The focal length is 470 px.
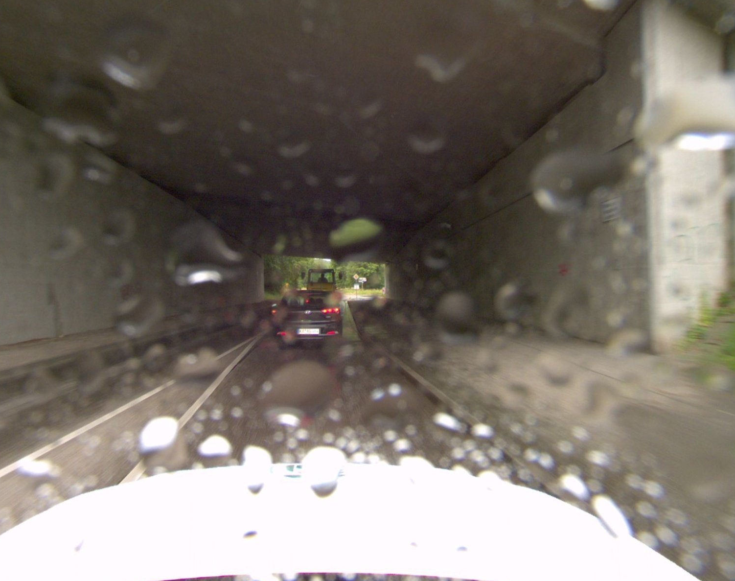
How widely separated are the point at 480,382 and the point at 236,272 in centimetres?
3263

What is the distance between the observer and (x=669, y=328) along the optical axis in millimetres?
9347

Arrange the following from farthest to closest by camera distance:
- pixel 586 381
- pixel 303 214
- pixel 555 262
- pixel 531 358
pixel 303 214 > pixel 555 262 > pixel 531 358 > pixel 586 381

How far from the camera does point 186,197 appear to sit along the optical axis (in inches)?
1049

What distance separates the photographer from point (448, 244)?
25474 mm

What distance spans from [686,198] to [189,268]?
22.1m

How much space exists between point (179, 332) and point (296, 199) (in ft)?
40.4

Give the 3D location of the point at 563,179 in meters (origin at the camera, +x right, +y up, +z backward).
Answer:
(4.72, 2.73, -12.61)

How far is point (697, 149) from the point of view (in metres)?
10.2

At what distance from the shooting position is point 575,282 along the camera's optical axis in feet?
40.1

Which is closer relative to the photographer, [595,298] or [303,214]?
[595,298]

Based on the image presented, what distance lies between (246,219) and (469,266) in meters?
16.6

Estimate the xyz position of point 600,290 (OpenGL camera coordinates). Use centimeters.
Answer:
(488, 0, -1108)

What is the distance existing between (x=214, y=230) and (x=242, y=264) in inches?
364

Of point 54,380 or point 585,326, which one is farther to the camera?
point 585,326

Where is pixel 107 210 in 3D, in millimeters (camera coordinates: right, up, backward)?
(-9496, 2854, -15975)

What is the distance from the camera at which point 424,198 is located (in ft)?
84.4

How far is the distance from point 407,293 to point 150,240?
25201 millimetres

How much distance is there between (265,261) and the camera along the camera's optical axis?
5479 cm

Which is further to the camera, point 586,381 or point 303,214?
point 303,214

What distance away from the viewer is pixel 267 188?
76.7 feet

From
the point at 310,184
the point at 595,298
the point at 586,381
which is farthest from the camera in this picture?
the point at 310,184

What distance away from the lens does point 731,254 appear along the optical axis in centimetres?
1101
